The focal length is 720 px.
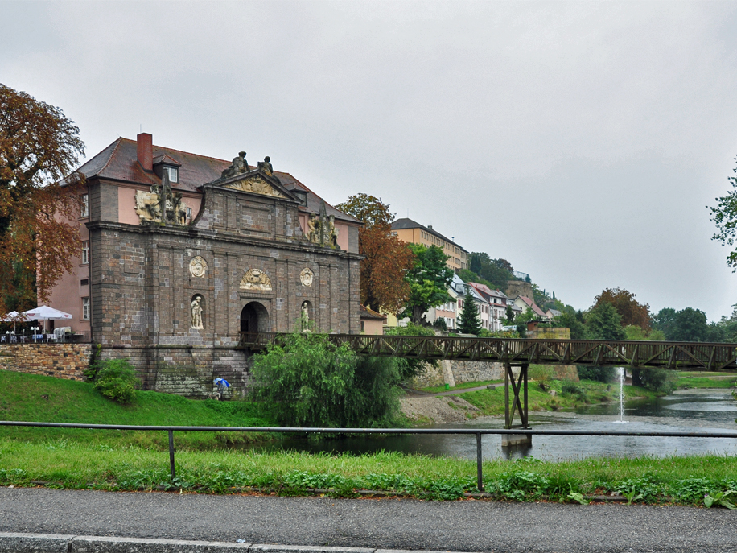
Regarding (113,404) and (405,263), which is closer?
(113,404)

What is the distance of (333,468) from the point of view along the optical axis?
9.42 meters

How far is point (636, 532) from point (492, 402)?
153 ft

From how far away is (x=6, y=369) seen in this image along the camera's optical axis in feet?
101

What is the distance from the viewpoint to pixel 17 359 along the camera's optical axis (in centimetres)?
3154

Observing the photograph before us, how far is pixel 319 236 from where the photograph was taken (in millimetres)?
45059

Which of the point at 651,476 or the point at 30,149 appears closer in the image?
the point at 651,476

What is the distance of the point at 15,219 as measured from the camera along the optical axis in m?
30.3

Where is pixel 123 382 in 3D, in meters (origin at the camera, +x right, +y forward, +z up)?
(-10.75, 31.73, -4.66)

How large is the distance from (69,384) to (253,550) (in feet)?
89.4

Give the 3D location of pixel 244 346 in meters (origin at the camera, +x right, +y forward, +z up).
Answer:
(-6.75, 39.40, -3.83)

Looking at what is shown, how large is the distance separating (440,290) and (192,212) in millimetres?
33663

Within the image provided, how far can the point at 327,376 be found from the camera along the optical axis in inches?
1328

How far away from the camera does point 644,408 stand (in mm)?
51765

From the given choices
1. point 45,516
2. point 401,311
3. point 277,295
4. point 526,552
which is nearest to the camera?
point 526,552

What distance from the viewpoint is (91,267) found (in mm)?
35043

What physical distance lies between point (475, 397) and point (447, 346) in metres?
19.0

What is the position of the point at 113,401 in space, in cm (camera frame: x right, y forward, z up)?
(-1110, 3143, -542)

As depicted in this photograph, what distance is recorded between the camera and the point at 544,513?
732cm

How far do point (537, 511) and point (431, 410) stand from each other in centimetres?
3837

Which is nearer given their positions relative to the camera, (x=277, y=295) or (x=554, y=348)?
(x=554, y=348)

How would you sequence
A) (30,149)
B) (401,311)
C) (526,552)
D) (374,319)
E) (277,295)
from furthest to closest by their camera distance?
1. (401,311)
2. (374,319)
3. (277,295)
4. (30,149)
5. (526,552)

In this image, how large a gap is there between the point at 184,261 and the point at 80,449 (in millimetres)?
25200
